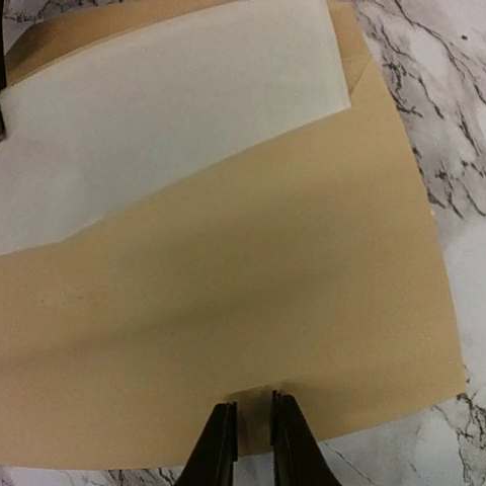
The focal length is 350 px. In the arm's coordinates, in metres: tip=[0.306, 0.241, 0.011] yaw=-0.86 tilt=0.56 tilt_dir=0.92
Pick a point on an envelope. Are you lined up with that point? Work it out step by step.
Envelope: at (285, 268)
Where the gripper would land: (250, 415)
Error right in the picture ~ 0.010 m
Error up in the picture ~ 0.044 m
Picture right, in the arm's axes = (cos(yaw), sin(yaw)) = (cos(-0.86), sin(-0.86)) = (0.652, -0.758)
Picture up, in the arm's axes = (-sin(yaw), cos(yaw)) = (0.758, 0.652)
Move = error right * picture right + error up * picture up = 0.010 * (0.652, -0.758) + 0.044 * (0.758, 0.652) = (0.040, 0.021) m
New position = tip + move = (0.306, 0.241) + (0.040, 0.021) = (0.346, 0.262) m
Length of the move = sqrt(0.040**2 + 0.021**2) = 0.045 m
Lined up (within 0.02 m)? 0.045 >= 0.02, so no
